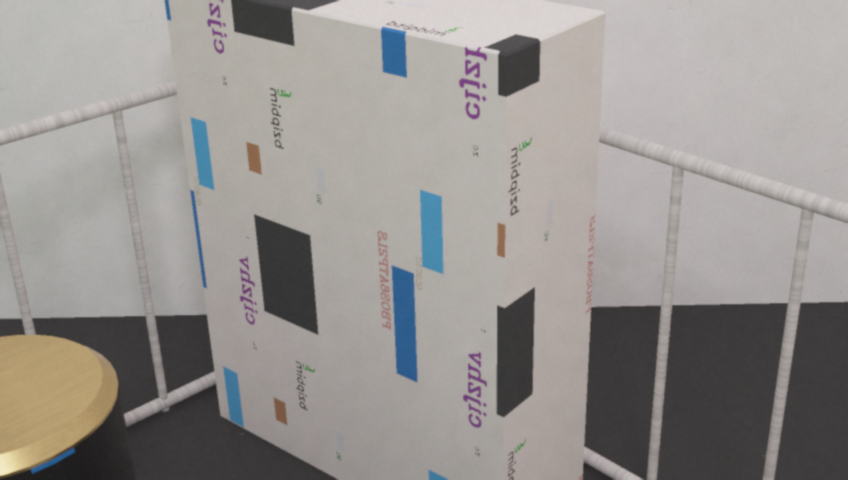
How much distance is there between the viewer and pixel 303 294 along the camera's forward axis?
42.9 centimetres

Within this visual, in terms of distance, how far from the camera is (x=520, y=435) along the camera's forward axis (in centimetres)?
39.5

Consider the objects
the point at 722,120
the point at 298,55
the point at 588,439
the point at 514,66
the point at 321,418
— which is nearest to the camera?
the point at 514,66

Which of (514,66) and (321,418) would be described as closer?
(514,66)

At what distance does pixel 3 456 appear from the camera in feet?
1.004

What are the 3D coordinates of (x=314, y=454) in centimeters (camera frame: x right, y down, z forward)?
(-4.6, 9.1, 46.6)

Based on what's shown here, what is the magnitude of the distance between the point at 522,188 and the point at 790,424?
0.214 m

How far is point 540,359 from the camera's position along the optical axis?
391 millimetres

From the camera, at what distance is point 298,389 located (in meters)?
0.456

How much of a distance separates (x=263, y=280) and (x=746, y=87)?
251 mm

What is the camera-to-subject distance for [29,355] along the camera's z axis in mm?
351

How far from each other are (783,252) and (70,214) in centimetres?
36.6

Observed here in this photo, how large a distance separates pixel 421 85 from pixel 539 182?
49mm

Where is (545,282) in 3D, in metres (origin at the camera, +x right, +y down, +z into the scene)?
(0.042, 0.015, 0.378)

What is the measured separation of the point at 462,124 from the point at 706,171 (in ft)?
0.285

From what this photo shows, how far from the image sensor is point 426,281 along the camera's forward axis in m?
0.381

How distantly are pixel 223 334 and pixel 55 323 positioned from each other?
0.496 ft

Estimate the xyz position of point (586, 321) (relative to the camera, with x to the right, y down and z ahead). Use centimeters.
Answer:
(6.1, 3.0, 41.1)

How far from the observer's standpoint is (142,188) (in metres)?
0.553

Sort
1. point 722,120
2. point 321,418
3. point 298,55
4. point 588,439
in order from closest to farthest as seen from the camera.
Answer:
1. point 298,55
2. point 321,418
3. point 588,439
4. point 722,120

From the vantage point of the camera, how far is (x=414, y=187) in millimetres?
367

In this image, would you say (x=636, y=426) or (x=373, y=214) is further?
(x=636, y=426)

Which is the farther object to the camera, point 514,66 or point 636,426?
point 636,426
